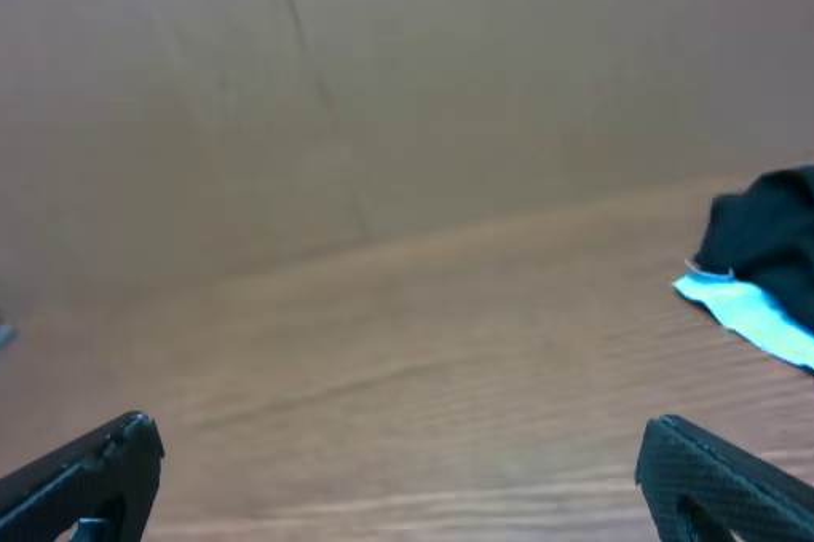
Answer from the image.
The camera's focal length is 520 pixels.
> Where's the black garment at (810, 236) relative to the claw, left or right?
Right.
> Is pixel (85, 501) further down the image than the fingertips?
Yes.
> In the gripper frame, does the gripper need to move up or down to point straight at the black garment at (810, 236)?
Down.
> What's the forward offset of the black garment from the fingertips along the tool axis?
Around 10.0 inches.
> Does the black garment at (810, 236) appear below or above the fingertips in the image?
Above.
